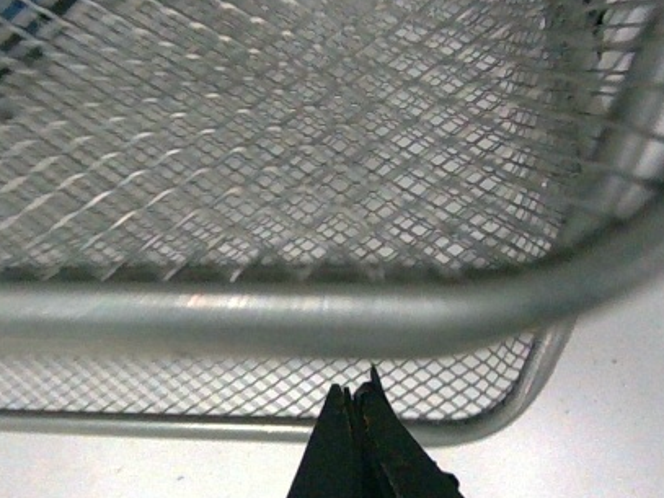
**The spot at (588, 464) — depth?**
18.9 cm

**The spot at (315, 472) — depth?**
7.9 cm

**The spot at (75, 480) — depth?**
20.3 cm

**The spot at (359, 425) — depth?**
8.8 cm

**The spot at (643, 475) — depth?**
18.7 cm

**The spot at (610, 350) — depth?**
19.4 cm

